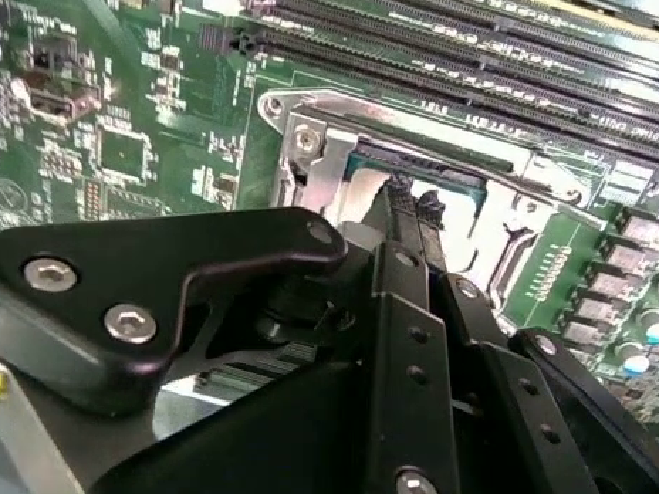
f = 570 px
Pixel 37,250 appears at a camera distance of 3 inches.
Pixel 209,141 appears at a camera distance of 7 inches.
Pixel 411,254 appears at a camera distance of 5 inches.
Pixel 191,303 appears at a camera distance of 3 inches.
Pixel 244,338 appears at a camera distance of 4 inches.
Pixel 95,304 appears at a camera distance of 3 inches.
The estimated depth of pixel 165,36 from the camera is 6 inches.
